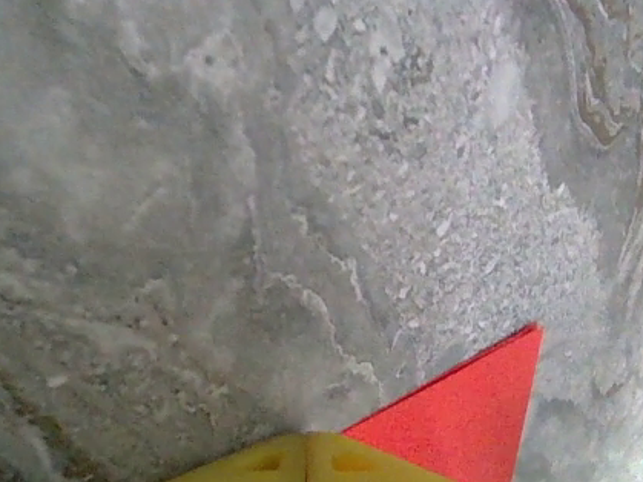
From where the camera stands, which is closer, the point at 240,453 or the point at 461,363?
the point at 240,453

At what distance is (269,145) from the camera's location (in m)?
0.073

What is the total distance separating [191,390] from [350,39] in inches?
1.95

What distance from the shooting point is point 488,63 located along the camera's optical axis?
0.104 meters

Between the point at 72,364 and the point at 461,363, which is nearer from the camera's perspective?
the point at 72,364

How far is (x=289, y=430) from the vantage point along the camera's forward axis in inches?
3.58

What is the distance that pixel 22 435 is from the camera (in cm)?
6.0

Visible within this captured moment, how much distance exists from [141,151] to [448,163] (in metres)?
0.058

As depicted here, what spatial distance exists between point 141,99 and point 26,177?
14 millimetres

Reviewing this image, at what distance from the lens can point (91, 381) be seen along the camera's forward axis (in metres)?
0.064

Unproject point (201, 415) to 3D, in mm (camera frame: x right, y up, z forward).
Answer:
(-16, -23, 77)

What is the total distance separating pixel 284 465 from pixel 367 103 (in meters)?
0.050

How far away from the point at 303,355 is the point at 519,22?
0.229 feet

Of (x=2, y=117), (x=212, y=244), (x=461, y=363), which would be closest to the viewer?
(x=2, y=117)

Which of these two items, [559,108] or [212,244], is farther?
[559,108]

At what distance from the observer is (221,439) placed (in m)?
0.081

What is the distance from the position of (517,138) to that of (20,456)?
10.0cm

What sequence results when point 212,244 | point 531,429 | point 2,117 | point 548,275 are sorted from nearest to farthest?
point 2,117 < point 212,244 < point 548,275 < point 531,429

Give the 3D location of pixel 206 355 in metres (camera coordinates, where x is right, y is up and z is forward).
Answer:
(-0.014, -0.014, 0.075)

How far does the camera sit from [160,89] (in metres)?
0.061

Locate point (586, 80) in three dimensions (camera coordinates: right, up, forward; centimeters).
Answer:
(5.8, 3.5, 13.4)

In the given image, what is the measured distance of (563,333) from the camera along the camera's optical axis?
0.168 metres

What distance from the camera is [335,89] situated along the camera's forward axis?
7.9 centimetres
